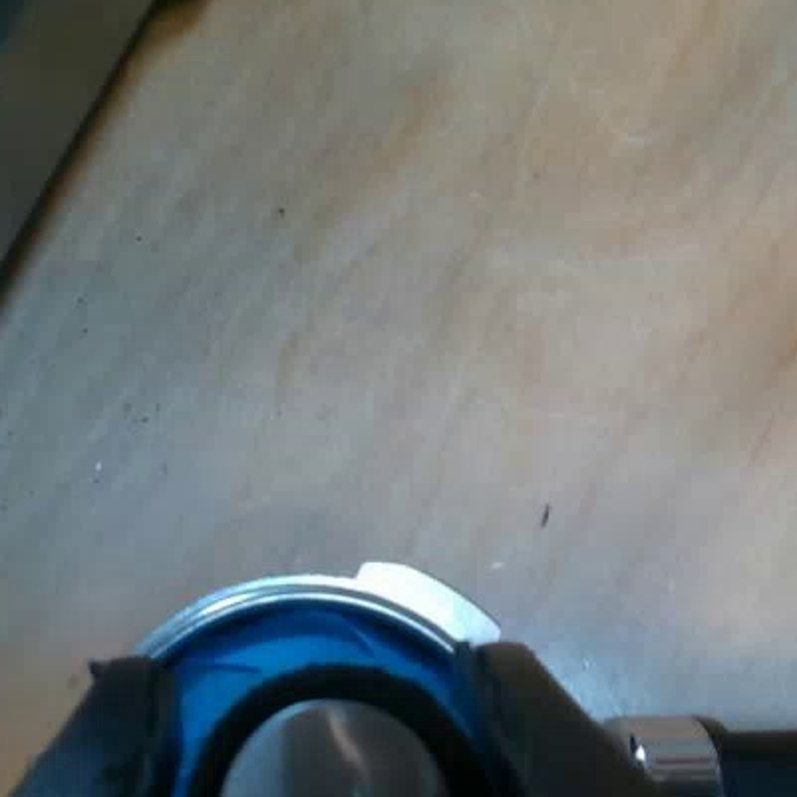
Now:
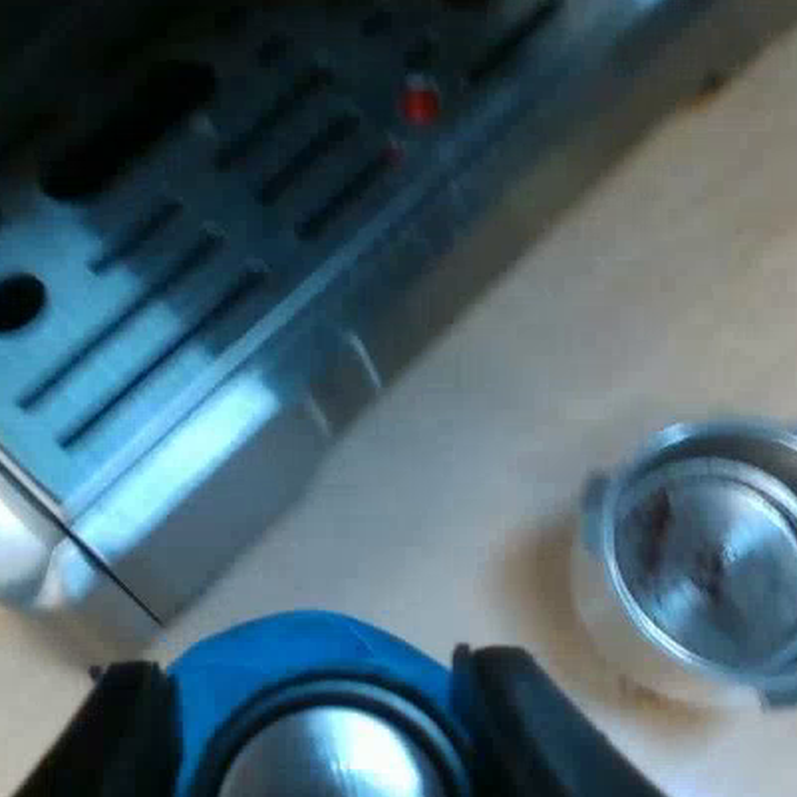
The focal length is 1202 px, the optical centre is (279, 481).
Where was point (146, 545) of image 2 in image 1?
out of view
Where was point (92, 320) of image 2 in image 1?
out of view
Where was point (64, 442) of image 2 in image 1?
out of view
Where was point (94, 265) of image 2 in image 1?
out of view
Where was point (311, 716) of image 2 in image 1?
moved
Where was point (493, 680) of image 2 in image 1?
on the gripper
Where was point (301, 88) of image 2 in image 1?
out of view
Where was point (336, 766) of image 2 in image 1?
moved
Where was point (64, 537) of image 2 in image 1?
out of view
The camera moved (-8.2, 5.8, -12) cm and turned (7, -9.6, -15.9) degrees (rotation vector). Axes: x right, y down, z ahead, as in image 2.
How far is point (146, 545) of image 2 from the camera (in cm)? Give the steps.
In image 1: out of view, so can't triangulate
Depth by eye ≈ 28.4 cm
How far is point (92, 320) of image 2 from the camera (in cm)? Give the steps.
In image 1: out of view, so can't triangulate
Depth by eye ≈ 29.8 cm
